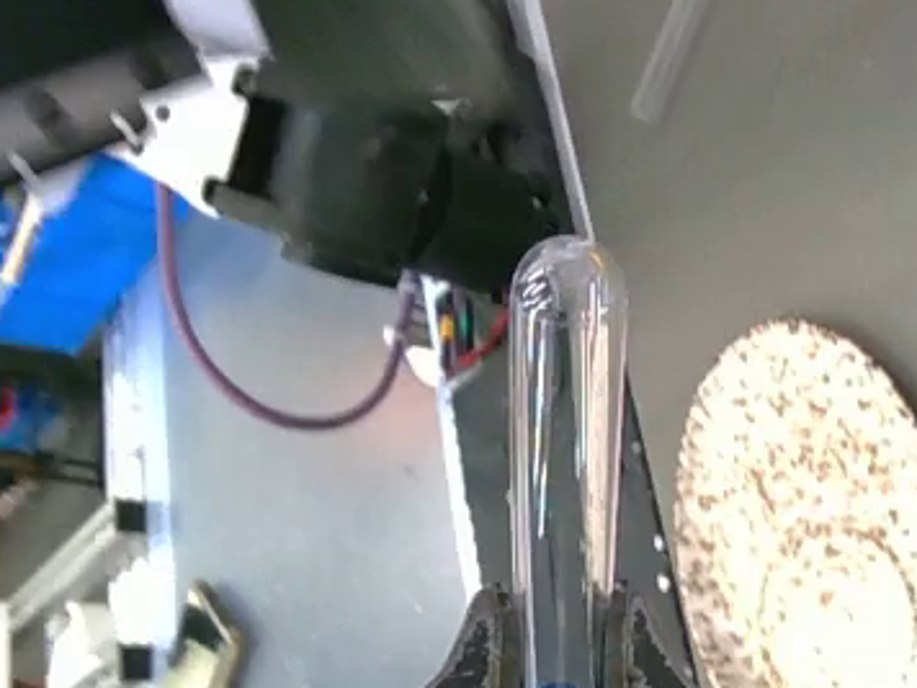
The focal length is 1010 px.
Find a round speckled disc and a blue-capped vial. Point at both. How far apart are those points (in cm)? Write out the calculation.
Round speckled disc: at (815, 552), depth ≈ 36.6 cm
Blue-capped vial: at (567, 307), depth ≈ 10.2 cm
Gap in the image plane ≈ 9.3 cm
Depth gap = 36.6 - 10.2 = 26.4 cm
Distance = √(gap in the image plane² + depth gap²) = √(9.3² + 26.4²) = 28.0 cm
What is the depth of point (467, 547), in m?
0.514
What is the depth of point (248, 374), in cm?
71.7
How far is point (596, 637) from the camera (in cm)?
12.2
